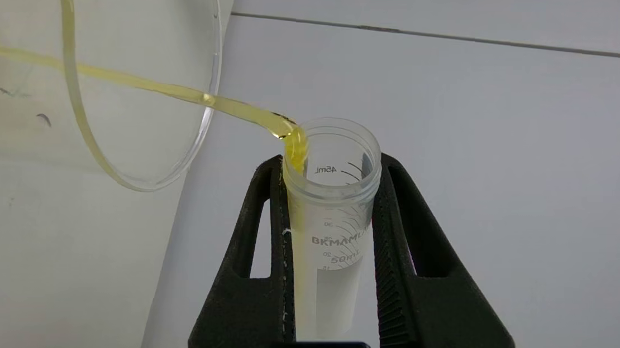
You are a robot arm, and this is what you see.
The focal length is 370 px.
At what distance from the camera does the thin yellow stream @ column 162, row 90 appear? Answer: 30.1cm.
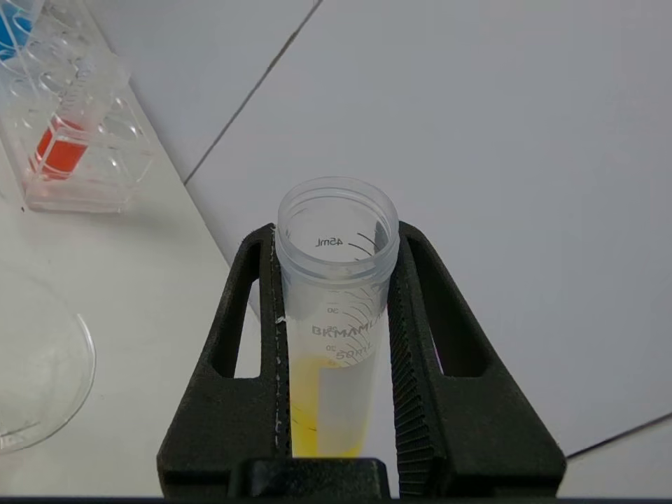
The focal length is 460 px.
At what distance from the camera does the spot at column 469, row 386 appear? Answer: 10.9cm.
